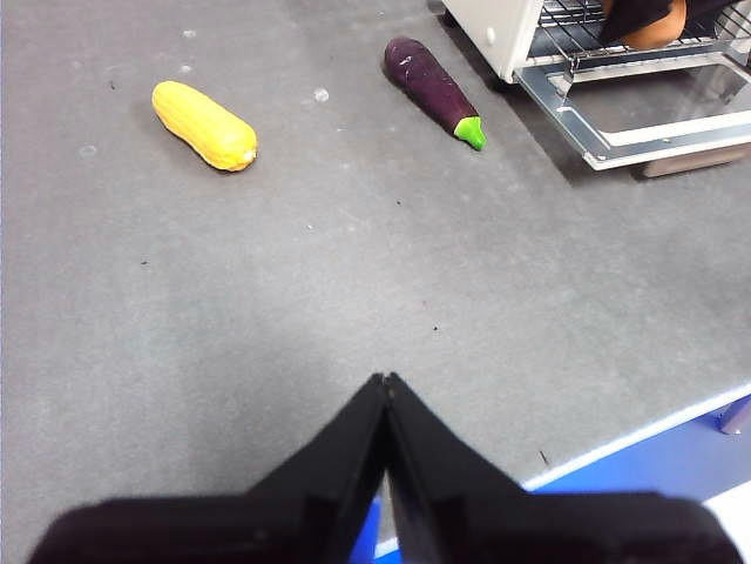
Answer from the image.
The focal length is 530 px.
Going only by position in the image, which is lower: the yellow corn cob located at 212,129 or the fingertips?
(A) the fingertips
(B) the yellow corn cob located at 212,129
A
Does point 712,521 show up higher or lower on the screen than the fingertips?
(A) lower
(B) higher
A
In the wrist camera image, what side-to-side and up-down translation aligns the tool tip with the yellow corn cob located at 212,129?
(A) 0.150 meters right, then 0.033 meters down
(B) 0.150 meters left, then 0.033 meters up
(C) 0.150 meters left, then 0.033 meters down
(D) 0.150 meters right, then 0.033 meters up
B
